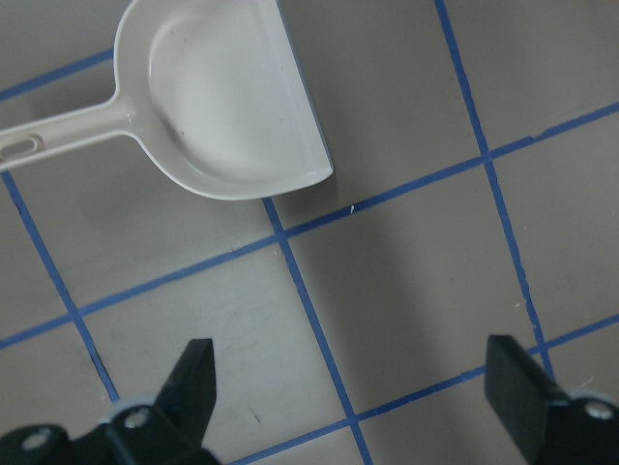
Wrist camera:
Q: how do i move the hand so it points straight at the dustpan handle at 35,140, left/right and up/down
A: Left by 25.9 centimetres, up by 6.7 centimetres
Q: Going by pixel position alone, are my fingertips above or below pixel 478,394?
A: Above
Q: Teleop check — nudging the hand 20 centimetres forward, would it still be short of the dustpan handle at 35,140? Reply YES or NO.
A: YES
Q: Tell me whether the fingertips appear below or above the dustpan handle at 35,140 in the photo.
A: Below
